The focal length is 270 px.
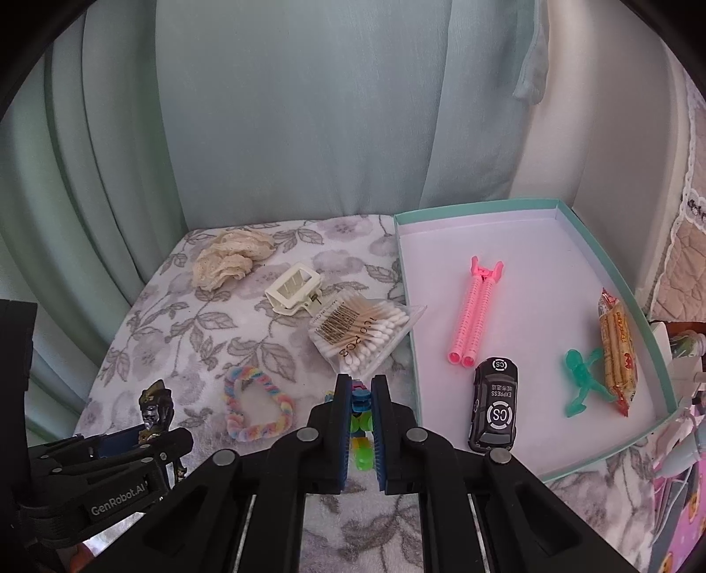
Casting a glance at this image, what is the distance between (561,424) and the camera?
150mm

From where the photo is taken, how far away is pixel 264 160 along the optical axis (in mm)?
312

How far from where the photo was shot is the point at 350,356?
0.20 m

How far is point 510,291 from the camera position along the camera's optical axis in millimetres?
233

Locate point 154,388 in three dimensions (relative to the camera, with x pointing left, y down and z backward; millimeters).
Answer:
(149, 57, -152)

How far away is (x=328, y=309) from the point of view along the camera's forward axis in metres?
0.23

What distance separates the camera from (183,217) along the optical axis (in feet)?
1.33

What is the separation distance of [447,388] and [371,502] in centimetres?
10.2

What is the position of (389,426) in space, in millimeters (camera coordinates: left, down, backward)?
(-10, 38, -82)

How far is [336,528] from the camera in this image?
13.8 centimetres

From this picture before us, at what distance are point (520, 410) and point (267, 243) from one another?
32.6 centimetres

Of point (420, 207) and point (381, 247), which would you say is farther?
point (420, 207)

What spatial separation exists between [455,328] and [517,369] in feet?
0.23

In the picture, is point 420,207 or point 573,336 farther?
point 420,207

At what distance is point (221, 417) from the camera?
0.651 feet

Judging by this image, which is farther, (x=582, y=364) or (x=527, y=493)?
(x=582, y=364)

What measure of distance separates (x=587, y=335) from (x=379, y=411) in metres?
0.22
